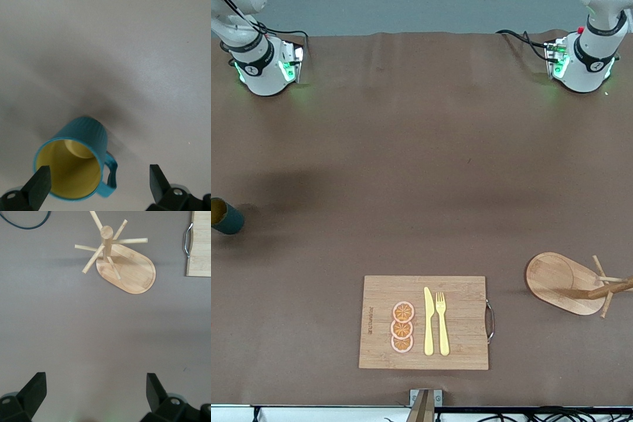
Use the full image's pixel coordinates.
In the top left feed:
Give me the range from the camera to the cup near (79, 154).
~28 cm
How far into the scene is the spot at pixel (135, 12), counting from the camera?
~24 cm
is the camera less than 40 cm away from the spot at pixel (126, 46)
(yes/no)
Yes
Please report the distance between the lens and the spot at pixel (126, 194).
~29 cm
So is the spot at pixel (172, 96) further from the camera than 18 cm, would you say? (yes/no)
Yes
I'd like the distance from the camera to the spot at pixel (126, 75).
~26 cm
